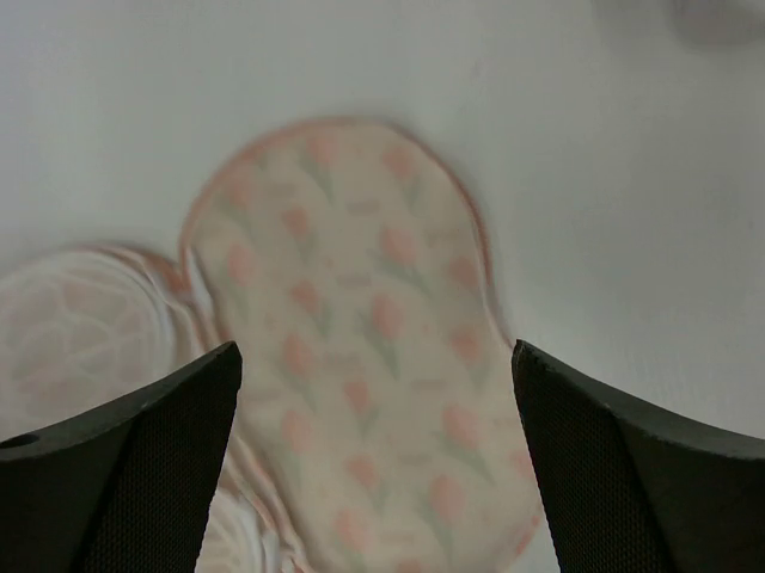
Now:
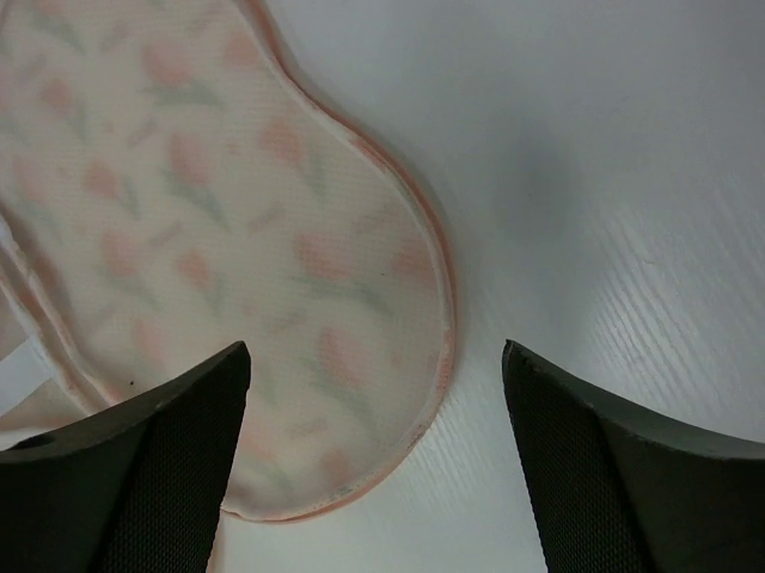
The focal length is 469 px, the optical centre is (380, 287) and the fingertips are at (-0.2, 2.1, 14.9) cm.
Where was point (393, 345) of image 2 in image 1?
[488, 507]
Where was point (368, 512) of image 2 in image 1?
out of view
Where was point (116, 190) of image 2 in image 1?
[315, 309]
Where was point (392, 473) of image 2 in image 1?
out of view
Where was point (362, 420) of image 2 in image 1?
[443, 548]
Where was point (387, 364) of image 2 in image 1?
[478, 517]
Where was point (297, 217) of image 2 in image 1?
[453, 395]
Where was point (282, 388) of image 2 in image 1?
[391, 504]
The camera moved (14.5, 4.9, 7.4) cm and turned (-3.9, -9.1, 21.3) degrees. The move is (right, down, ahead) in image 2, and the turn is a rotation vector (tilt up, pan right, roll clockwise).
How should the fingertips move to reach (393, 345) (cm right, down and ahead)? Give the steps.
Same point in image 1: (488, 507)
Lens distortion: small
Corrected for the turn = (488, 507) rotated by (3.9, 9.1, -21.3) degrees = (636, 413)
Shift in x = 636 − 393 = 243 px
Pixels from centre = 636 − 380 = 256 px
Depth = (focal length × move right − pixels from centre × move ahead) ÷ shift = (469 × 14.5 − 256 × 7.4) ÷ 243 = (6800.5 − 1894.4) ÷ 243 = 4906.1 ÷ 243 = 20.2 cm
Right of the camera = (x − centre x) × depth ÷ focal length = (393 − 380) × 20.2 ÷ 469 = 0.6 cm
Down from the camera = (y − centre y) × depth ÷ focal length = (345 − 287) × 20.2 ÷ 469 = 2.5 cm
Offset = (right, down, depth) − fingertips = (0.6, 2.5, 20.2) − (-0.2, 2.1, 14.9) = (0.8, 0.4, 5.3) cm
Between the fingers? no
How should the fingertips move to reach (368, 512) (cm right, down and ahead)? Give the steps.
Same point in image 1: out of view, so can't triangulate
Depth ≈ 21.5 cm
Right of the camera = (x − centre x) × depth ÷ focal length = (368 − 380) × 21.5 ÷ 469 = -0.6 cm
Down from the camera = (y − centre y) × depth ÷ focal length = (512 − 287) × 21.5 ÷ 469 = 10.3 cm
Offset = (right, down, depth) − fingertips = (-0.6, 10.3, 21.5) − (-0.2, 2.1, 14.9) = (-0.4, 8.2, 6.6) cm
Between the fingers? no
